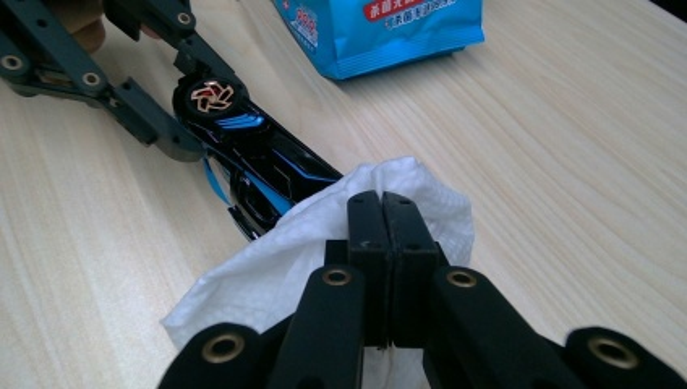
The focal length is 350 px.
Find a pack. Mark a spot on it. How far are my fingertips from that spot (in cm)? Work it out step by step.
Where the fingertips would meet: at (371, 215), depth ≈ 11.2 cm
Pack: at (358, 36), depth ≈ 20.8 cm
Forward = object depth - fingertip depth = 20.8 - 11.2 = 9.6 cm
Right of the fingertips ≈ 0.0 cm
Down from the fingertips ≈ -10.0 cm
Distance = sqrt(forward^2 + right^2 + down^2) = sqrt(9.6^2 + 0.0^2 + (-10.0)^2) = 13.9 cm
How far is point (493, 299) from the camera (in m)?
0.061
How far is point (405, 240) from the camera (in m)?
0.075
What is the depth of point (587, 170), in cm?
22.1
